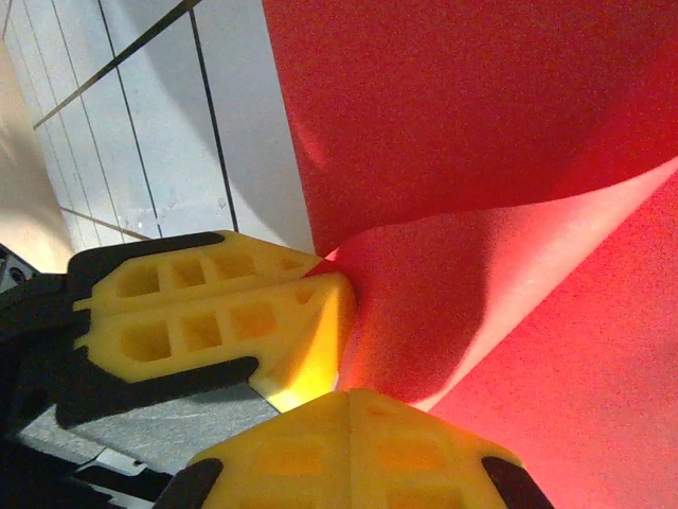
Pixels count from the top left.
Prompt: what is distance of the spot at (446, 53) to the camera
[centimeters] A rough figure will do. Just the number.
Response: 8

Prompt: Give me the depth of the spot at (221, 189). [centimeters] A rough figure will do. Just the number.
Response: 17

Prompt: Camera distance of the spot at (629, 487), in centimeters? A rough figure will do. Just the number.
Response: 7

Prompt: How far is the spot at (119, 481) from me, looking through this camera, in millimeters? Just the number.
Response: 98

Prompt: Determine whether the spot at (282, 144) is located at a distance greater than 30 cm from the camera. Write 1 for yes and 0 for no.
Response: 0

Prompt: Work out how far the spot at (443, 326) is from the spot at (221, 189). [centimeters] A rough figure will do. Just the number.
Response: 11

